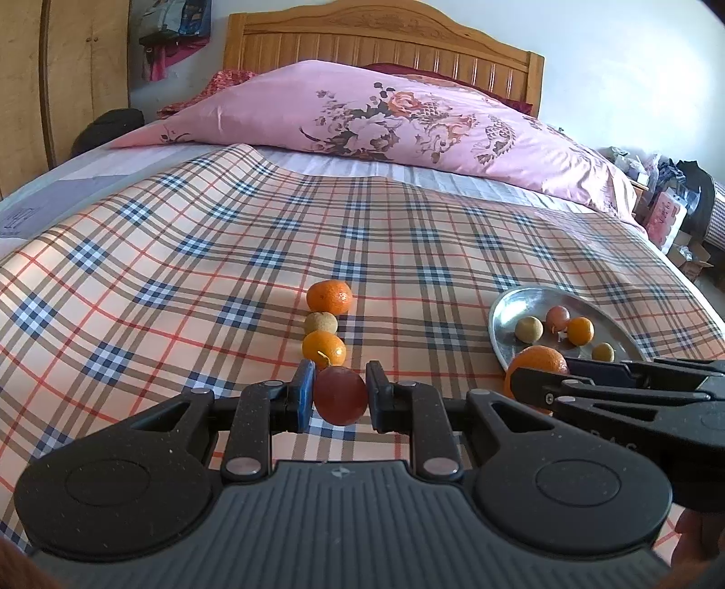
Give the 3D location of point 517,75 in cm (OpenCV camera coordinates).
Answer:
(106.8, -131.2, 158.8)

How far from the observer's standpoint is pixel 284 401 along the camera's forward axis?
102 millimetres

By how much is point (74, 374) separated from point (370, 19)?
213.6 cm

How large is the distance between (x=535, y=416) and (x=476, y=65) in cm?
218.0

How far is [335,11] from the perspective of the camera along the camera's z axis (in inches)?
58.95

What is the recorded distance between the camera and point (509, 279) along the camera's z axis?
0.404 m

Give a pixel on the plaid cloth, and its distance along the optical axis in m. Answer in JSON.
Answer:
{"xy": [189, 254], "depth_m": 0.386}

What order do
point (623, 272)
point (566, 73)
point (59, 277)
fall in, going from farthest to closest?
point (566, 73) → point (623, 272) → point (59, 277)

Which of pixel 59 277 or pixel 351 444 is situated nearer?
pixel 351 444

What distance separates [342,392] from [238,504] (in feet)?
0.264

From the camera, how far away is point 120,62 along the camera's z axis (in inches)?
57.73

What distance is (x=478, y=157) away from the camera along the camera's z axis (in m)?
0.799

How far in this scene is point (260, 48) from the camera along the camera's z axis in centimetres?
164.6

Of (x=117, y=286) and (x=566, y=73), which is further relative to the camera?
(x=566, y=73)

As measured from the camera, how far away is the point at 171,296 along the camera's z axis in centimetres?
32.1

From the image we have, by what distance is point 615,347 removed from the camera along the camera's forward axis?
0.296m

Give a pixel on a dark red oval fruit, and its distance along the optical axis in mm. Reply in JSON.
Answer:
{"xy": [340, 395], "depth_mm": 126}

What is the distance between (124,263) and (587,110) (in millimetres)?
2610

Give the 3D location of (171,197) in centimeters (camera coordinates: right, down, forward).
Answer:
(-25.2, -12.9, 43.0)
